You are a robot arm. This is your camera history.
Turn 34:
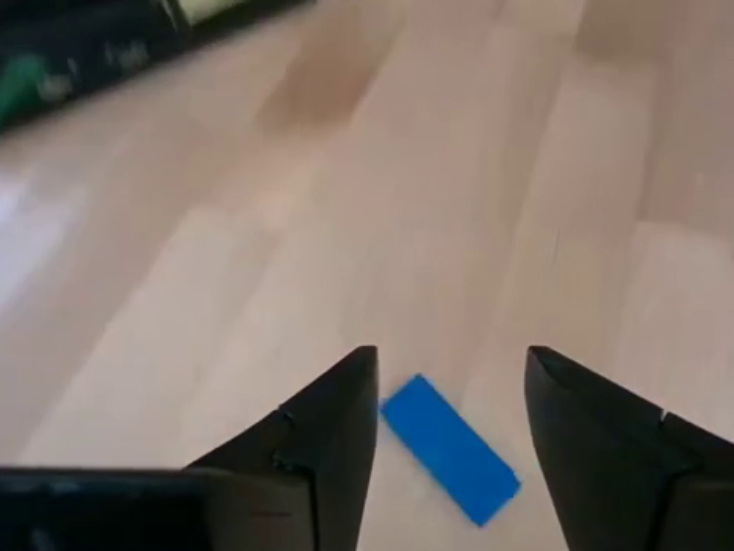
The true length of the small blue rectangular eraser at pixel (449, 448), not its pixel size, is 50 mm.
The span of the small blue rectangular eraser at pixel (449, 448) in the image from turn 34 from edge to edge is 20 mm.
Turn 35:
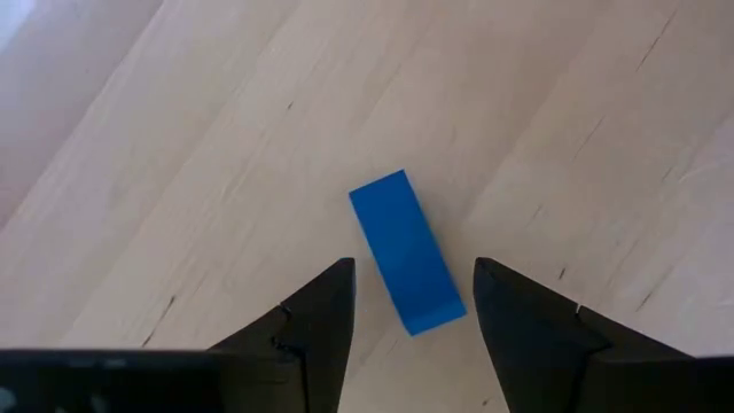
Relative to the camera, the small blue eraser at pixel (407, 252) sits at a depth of 114 mm.
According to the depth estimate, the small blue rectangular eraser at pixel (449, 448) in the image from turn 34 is 169 mm from the camera.
